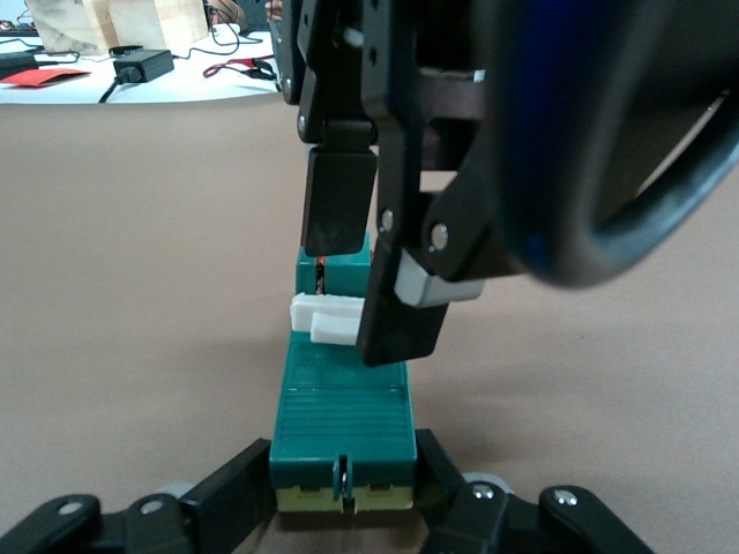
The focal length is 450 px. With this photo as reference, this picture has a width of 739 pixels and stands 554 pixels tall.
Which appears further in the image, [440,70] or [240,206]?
[240,206]

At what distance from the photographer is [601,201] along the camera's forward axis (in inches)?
2.75

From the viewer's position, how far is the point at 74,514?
0.10 meters

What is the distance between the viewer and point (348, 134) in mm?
149

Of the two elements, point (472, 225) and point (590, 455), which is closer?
point (472, 225)

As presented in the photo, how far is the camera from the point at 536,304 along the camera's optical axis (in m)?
0.23

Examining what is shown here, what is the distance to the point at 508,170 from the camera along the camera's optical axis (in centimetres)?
6.7

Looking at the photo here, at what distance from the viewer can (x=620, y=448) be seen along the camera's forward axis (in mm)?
159

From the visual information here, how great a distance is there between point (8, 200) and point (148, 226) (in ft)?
0.42

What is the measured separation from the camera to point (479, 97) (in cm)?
10.1

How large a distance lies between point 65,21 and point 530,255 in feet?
3.88

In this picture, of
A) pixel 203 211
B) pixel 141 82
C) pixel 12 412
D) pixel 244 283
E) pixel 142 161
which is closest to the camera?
pixel 12 412

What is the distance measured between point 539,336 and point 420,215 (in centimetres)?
12.8

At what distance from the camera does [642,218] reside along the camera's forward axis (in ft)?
0.24

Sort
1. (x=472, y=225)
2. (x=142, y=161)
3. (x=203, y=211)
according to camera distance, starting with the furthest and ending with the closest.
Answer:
(x=142, y=161) → (x=203, y=211) → (x=472, y=225)

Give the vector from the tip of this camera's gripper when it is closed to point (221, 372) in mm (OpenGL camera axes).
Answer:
(-55, 24, -26)

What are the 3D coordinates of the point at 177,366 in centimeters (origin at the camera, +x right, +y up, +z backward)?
(-8.5, -3.7, -19.3)

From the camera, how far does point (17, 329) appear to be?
21.4 centimetres

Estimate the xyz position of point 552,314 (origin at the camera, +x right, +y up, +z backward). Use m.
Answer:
(0.088, -0.016, -0.219)

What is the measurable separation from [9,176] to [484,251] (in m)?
0.43

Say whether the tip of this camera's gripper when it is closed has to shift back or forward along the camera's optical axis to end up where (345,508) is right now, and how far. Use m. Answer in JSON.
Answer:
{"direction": "back", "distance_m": 0.027}

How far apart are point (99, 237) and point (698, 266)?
0.36m

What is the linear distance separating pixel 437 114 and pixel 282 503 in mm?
116

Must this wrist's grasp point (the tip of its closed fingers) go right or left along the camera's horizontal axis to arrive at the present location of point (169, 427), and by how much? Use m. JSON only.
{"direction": "left", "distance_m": 0.067}

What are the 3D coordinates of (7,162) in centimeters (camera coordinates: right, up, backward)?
(-32.2, 10.6, -39.1)

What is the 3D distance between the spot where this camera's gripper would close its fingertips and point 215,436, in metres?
0.05

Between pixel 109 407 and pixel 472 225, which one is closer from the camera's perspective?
pixel 472 225
